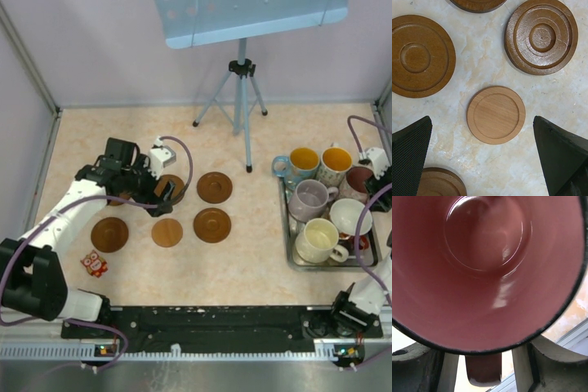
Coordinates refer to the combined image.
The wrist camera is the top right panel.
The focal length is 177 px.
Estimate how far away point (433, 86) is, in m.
0.245
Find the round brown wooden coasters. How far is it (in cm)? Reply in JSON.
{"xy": [413, 56], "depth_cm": 23.8}
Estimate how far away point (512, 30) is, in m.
0.248
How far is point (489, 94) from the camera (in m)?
0.258
